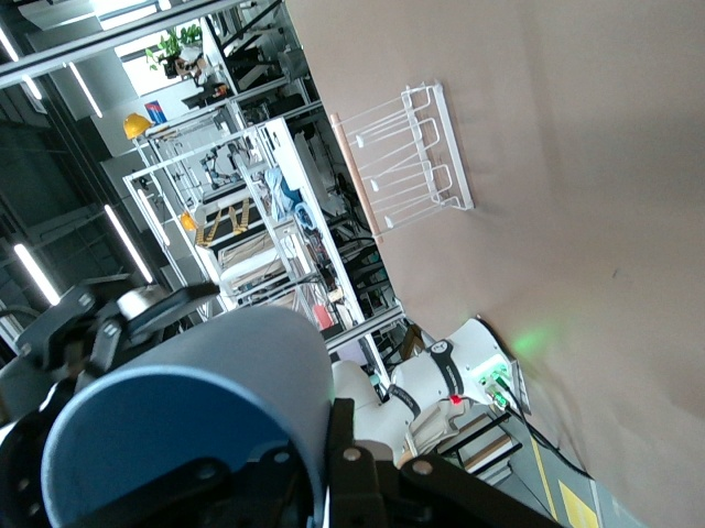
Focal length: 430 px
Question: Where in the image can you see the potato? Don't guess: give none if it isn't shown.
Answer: none

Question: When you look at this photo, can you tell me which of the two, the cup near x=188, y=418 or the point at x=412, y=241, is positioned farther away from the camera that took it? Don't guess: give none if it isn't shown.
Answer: point at x=412, y=241

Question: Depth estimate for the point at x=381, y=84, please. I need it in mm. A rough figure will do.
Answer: 930

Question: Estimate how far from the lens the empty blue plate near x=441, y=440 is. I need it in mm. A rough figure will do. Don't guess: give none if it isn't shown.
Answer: none

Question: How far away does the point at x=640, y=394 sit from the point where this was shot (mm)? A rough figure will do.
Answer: 580

